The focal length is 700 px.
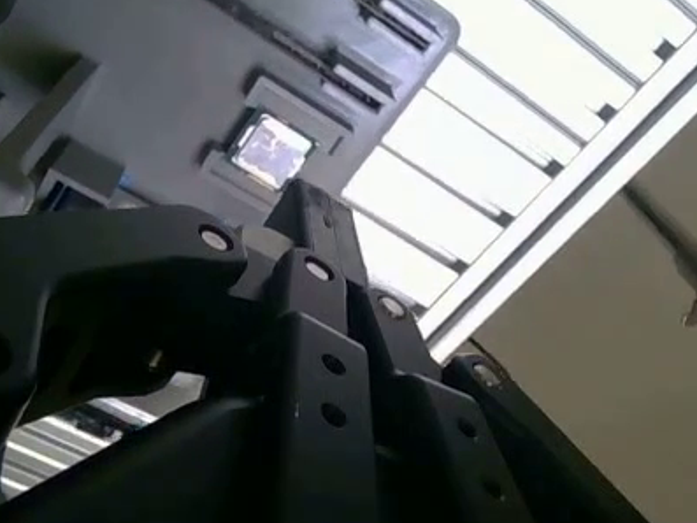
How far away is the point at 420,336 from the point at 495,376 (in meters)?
0.014

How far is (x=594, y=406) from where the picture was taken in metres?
1.575

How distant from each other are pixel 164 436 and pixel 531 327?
4.662 ft

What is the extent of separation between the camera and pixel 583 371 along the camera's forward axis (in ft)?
4.974

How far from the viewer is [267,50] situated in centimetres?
33.8

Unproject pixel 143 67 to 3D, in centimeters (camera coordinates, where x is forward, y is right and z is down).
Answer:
(33.8, -10.3, -9.8)

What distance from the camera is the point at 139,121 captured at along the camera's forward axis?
35.4 centimetres

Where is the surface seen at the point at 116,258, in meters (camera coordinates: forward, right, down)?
(0.092, -0.032, 0.000)

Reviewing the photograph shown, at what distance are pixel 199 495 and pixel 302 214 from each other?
0.081 meters

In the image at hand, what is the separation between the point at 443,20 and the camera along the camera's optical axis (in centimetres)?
33.6

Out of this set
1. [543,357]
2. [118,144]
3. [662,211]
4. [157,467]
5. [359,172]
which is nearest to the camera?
[157,467]

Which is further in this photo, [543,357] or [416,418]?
[543,357]

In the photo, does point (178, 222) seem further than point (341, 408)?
Yes

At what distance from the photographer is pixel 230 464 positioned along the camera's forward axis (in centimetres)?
7.8

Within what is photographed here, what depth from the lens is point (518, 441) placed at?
106 millimetres

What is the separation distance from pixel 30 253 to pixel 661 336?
156.4cm

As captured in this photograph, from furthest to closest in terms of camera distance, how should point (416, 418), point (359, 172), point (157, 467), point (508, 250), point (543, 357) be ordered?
point (543, 357) > point (508, 250) > point (359, 172) > point (416, 418) > point (157, 467)

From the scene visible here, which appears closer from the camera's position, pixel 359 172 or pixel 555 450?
pixel 555 450

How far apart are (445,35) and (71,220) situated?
0.920 feet

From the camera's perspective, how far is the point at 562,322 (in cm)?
143.7

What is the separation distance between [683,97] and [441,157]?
0.128 m

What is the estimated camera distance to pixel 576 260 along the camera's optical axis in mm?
1357

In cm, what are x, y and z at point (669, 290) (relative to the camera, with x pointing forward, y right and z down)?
(141.8, 62.7, 5.6)
